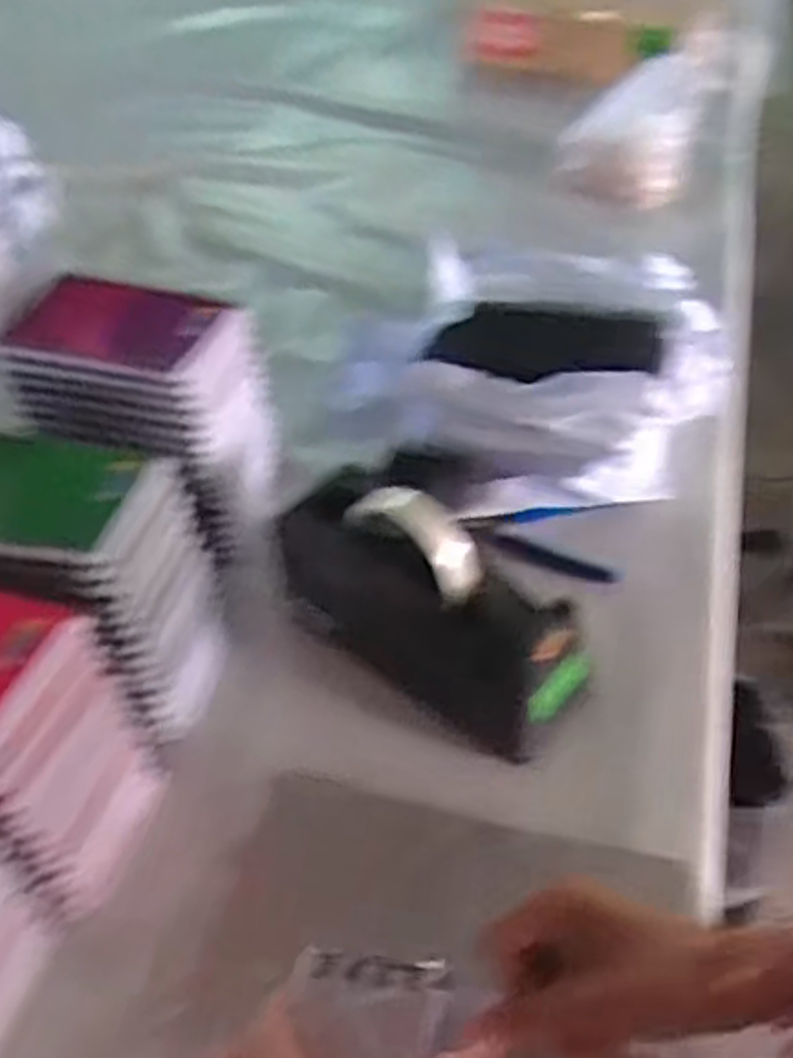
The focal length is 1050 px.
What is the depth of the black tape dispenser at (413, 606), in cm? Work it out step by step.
Edge pixels: (306, 493), (534, 754)
Physical size ≈ 21.4 cm
Size in the image = √((534 - 306)² + (754 - 493)²) = 347 px
Depth = focal length × physical size / size in the image = 1050 × 21.4 / 347 = 64.8 cm
